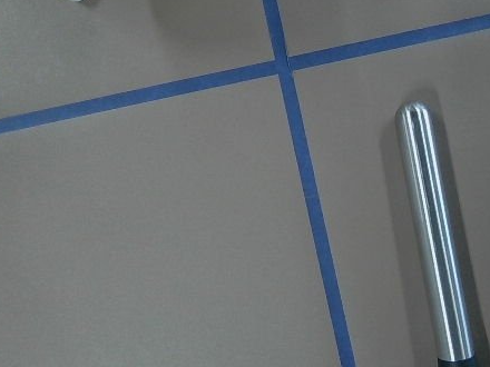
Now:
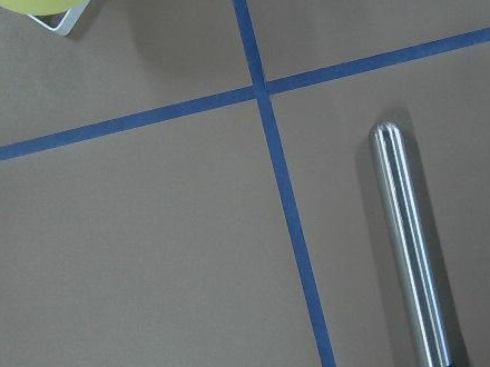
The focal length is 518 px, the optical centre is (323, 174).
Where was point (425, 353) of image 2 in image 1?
[448, 344]
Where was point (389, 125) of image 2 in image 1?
[417, 105]
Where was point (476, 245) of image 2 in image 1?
out of view
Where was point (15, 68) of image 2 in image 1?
[25, 34]
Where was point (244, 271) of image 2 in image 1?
[261, 254]
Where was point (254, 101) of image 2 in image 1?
[276, 77]
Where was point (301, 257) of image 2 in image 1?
[320, 241]
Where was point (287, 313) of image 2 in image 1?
[305, 298]
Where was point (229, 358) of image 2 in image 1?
[243, 343]
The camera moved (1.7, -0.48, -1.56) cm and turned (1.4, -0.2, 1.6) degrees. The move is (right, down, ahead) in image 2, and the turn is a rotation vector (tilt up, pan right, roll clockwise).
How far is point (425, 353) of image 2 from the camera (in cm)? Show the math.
Match in image 1: (448, 344)
Lens distortion: small
With the camera's turn undone = (448, 344) rotated by (-1.4, 0.2, -1.6) degrees = (456, 355)
Parallax in x = 456 − 425 = 31 px
Pixels from centre = 456 − 323 = 133 px
Depth = (focal length × move right − pixels from centre × move ahead) / parallax = (518 × 1.7 − 133 × (-1.56)) / 31 = (880.6 − (-207.48)) / 31 = 1088.08 / 31 = 35.1 cm
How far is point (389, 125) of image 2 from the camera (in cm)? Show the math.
Match in image 1: (417, 105)
Lens distortion: small
With the camera's turn undone = (417, 105) rotated by (-1.4, 0.2, -1.6) degrees = (417, 115)
Parallax in x = 417 − 389 = 28 px
Pixels from centre = 417 − 323 = 94 px
Depth = (focal length × move right − pixels from centre × move ahead) / parallax = (518 × 1.7 − 94 × (-1.56)) / 28 = (880.6 − (-146.64)) / 28 = 1027.24 / 28 = 36.7 cm
